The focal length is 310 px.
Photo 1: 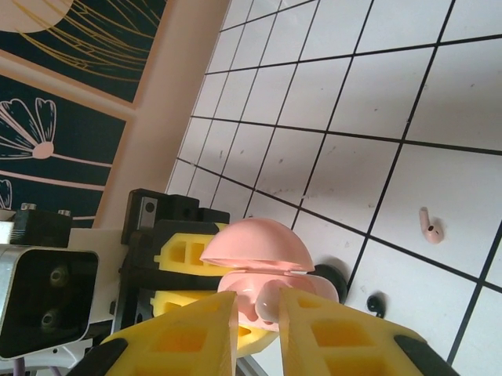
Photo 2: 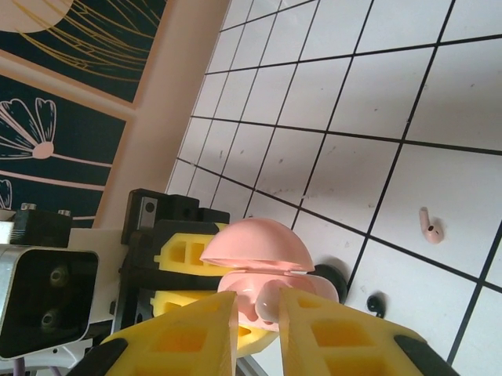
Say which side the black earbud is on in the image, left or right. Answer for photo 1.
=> right
